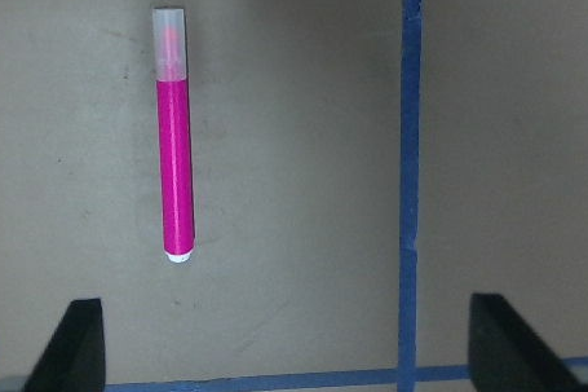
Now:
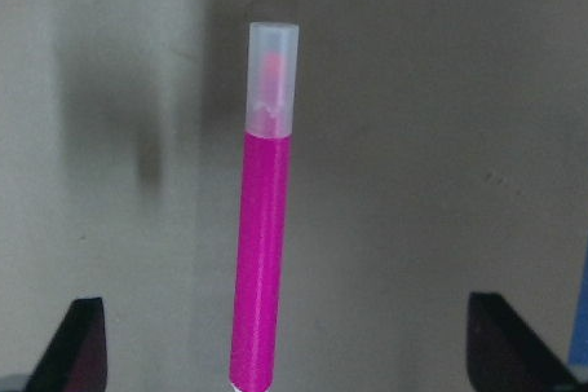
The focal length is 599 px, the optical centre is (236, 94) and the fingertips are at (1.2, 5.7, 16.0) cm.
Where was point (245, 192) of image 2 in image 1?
[160, 119]
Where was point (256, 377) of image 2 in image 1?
[180, 241]
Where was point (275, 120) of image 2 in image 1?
[173, 70]
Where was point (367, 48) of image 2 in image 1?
[231, 21]
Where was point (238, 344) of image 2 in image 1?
[167, 220]
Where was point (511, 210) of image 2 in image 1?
[345, 122]
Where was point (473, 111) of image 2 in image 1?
[309, 57]
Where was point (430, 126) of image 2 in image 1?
[281, 69]
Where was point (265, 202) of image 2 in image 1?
[172, 122]
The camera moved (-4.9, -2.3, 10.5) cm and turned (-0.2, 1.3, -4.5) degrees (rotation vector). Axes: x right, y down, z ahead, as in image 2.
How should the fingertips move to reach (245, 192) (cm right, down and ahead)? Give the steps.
In image 1: (160, 119)
Lens distortion: small
Corrected for the turn = (160, 119) rotated by (0.2, -1.3, 4.5) degrees = (145, 110)
Disparity in x = 145 − 245 = -100 px
Pixels from centre = 145 − 236 = -91 px
Depth = (focal length × move right − pixels from centre × move ahead) ÷ disparity = (599 × (-4.9) − (-91) × 10.5) ÷ (-100) = (-2935.1 − (-955.5)) ÷ (-100) = -1979.6 ÷ (-100) = 19.8 cm
Right of the camera = (x − centre x) × depth ÷ focal length = (245 − 236) × 19.8 ÷ 599 = 0.3 cm
Down from the camera = (y − centre y) × depth ÷ focal length = (192 − 94) × 19.8 ÷ 599 = 3.2 cm
From the fingertips = (right, down, depth) − fingertips = (0.3, 3.2, 19.8) − (1.2, 5.7, 16.0) = (-0.9, -2.5, 3.8) cm
Between the fingers? no
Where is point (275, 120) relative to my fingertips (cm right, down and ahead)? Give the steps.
In image 1: (173, 70)
Lens distortion: small
Corrected for the turn = (173, 70) rotated by (0.2, -1.3, 4.5) degrees = (161, 62)
Disparity in x = 161 − 275 = -114 px
Pixels from centre = 161 − 236 = -75 px
Depth = (focal length × move right − pixels from centre × move ahead) ÷ disparity = (599 × (-4.9) − (-75) × 10.5) ÷ (-114) = (-2935.1 − (-787.5)) ÷ (-114) = -2147.6 ÷ (-114) = 18.8 cm
Right of the camera = (x − centre x) × depth ÷ focal length = (275 − 236) × 18.8 ÷ 599 = 1.2 cm
Down from the camera = (y − centre y) × depth ÷ focal length = (120 − 94) × 18.8 ÷ 599 = 0.8 cm
From the fingertips = (right, down, depth) − fingertips = (1.2, 0.8, 18.8) − (1.2, 5.7, 16.0) = (0.0, -4.9, 2.8) cm
Between the fingers? no
